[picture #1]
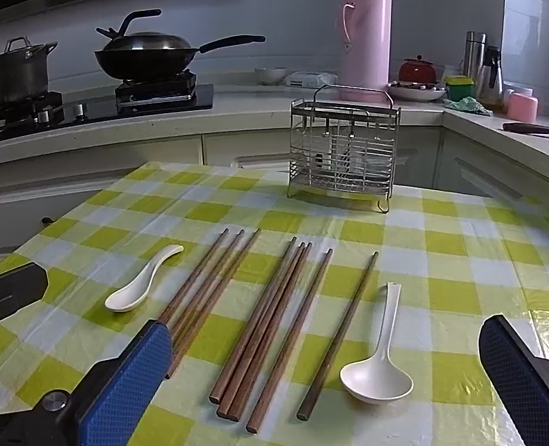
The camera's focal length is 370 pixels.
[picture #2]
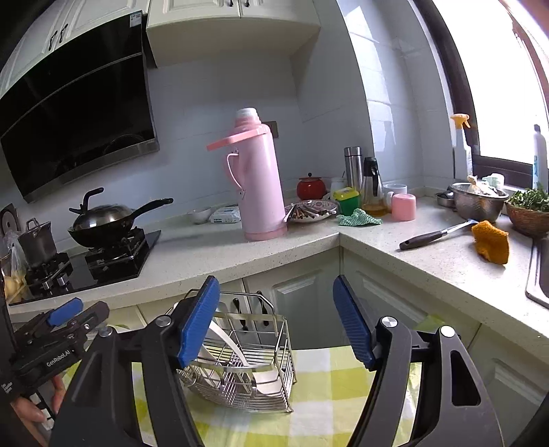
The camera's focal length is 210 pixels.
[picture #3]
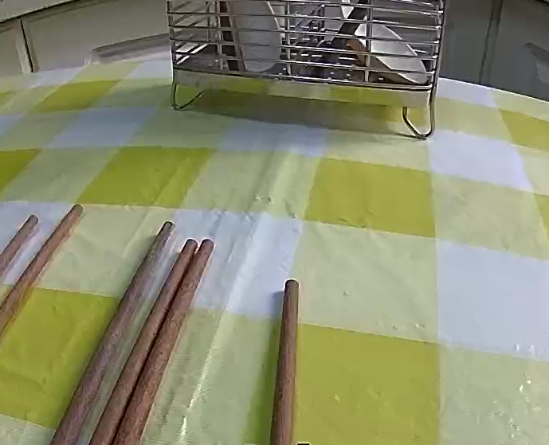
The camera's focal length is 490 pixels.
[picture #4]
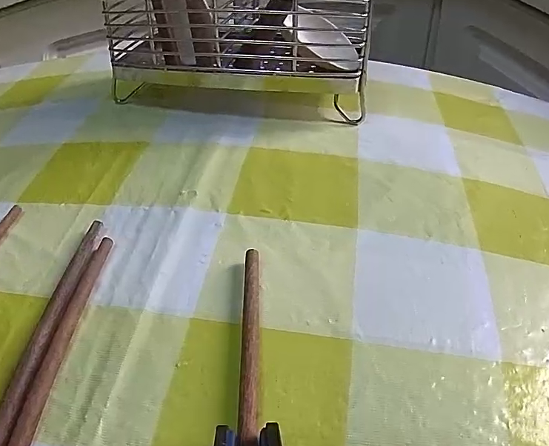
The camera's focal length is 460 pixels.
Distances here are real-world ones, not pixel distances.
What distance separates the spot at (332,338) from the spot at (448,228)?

0.086 m

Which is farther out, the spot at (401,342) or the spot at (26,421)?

the spot at (401,342)

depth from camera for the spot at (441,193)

0.220 m

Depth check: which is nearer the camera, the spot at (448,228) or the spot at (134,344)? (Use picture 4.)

the spot at (134,344)

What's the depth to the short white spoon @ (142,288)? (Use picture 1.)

0.374 m

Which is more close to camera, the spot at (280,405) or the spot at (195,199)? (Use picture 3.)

the spot at (280,405)

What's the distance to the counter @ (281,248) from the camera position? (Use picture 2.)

0.528 m

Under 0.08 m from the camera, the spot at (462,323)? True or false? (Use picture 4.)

false

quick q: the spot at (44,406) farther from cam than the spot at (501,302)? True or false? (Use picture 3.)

false

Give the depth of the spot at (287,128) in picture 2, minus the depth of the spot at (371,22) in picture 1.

0.273 m

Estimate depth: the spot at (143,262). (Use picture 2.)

0.539 m

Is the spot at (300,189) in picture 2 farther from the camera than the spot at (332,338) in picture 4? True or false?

true

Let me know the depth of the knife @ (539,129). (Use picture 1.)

0.622 m

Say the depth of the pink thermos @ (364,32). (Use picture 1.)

0.790 m

